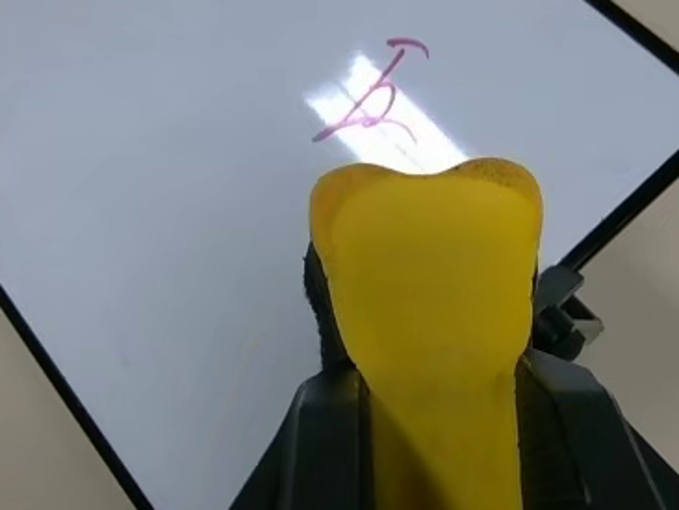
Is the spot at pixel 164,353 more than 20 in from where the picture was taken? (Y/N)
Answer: N
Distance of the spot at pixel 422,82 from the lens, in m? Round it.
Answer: Approximately 0.22 m.
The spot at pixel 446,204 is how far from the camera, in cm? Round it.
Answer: The depth is 9 cm.
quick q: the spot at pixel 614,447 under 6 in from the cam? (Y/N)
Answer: Y
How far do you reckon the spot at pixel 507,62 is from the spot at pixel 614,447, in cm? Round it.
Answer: I get 17 cm.
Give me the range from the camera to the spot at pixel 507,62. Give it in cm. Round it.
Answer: Around 22 cm.
